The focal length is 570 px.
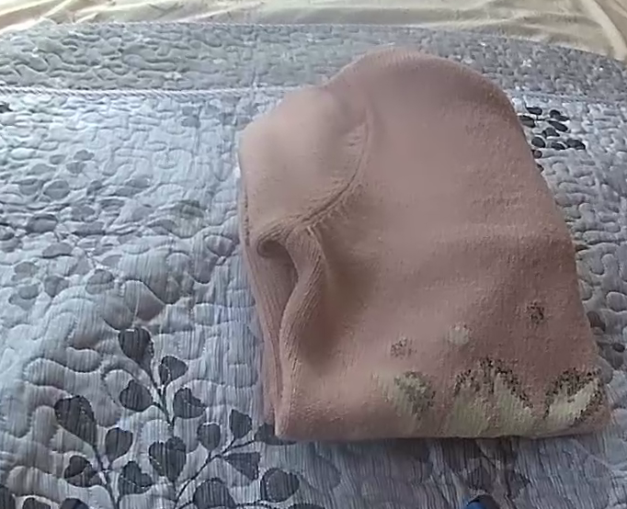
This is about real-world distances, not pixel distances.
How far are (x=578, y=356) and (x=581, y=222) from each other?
0.576 ft

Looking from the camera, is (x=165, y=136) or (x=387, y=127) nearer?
(x=387, y=127)

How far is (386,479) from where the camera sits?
0.298 meters

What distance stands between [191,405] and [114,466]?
0.059m

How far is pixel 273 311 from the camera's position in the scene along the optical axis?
329 mm

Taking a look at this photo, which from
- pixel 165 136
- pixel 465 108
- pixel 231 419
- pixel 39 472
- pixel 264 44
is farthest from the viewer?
pixel 264 44

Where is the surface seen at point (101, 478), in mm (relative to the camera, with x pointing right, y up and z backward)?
(-119, -123, -283)

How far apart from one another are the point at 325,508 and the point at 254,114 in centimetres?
40.7

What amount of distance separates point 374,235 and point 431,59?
0.151 metres

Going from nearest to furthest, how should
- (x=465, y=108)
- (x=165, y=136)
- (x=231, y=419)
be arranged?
1. (x=231, y=419)
2. (x=465, y=108)
3. (x=165, y=136)

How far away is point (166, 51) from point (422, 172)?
41.5 cm

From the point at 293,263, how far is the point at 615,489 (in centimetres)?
24.9

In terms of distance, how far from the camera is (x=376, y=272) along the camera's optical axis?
34.5 cm

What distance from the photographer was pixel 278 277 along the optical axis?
1.093 feet

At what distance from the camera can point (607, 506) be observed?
11.59 inches

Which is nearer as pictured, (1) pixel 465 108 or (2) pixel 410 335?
(2) pixel 410 335

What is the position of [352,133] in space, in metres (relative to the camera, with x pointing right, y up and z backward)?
(0.029, 0.090, -0.412)

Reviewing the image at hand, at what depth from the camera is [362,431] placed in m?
0.288

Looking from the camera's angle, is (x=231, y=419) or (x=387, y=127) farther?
(x=387, y=127)

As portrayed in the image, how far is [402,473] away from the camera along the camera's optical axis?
0.304 meters

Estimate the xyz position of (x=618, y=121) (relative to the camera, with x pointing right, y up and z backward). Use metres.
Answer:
(0.363, 0.172, -0.597)

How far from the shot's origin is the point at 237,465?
0.299 metres

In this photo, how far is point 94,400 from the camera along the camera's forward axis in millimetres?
310
